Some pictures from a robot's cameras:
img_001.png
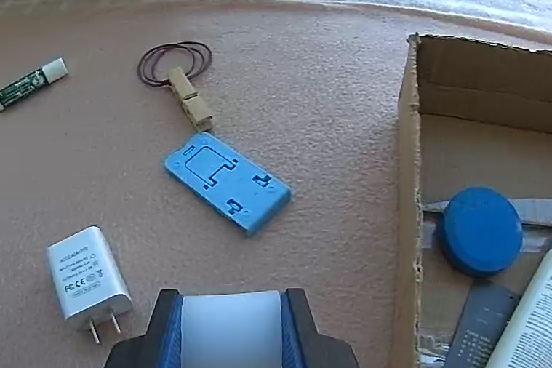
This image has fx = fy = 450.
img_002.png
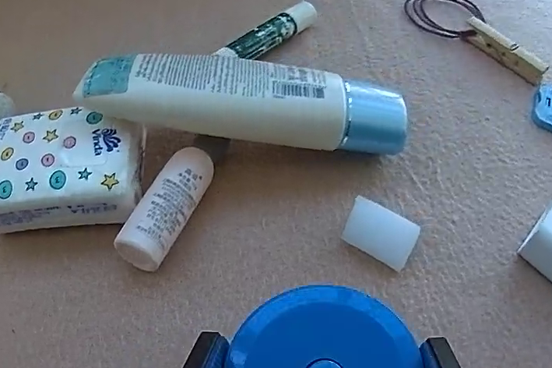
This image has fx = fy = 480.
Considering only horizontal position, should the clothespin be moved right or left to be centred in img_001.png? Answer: Right.
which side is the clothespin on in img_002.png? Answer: Right.
